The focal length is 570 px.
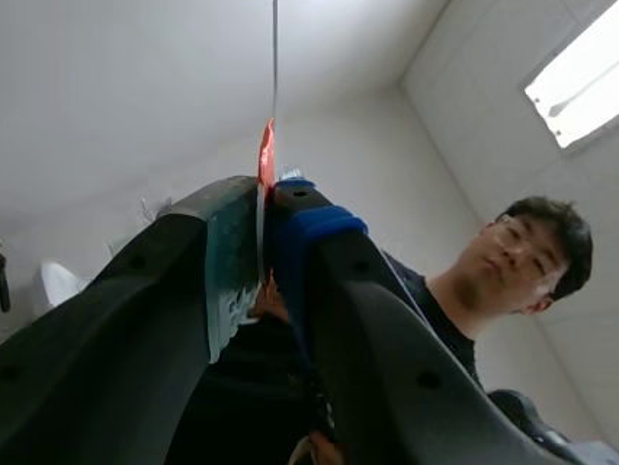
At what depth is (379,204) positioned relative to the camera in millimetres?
2687

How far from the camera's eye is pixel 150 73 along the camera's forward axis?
1.732 metres

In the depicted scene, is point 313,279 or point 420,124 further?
point 420,124

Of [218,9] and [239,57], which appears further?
[239,57]

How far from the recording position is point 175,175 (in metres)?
2.584

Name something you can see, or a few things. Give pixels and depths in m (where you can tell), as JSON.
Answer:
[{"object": "person", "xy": [506, 275], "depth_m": 0.858}, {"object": "thin clear stick", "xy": [275, 57]}]

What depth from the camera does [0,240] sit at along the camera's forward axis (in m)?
2.430

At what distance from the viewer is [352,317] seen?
8.2 centimetres

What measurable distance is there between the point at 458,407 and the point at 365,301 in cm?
2.2

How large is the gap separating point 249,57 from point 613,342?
1.755 meters

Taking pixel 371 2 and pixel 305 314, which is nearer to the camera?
pixel 305 314

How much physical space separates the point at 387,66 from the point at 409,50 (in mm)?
128

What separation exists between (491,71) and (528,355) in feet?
4.291

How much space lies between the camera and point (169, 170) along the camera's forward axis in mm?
2545

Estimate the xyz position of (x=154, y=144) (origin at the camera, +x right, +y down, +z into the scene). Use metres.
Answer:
(-0.607, -0.347, 2.221)

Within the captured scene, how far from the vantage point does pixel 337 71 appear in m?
2.294

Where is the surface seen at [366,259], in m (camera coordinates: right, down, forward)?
(0.010, 0.004, 0.096)

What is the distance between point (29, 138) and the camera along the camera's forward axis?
5.897ft
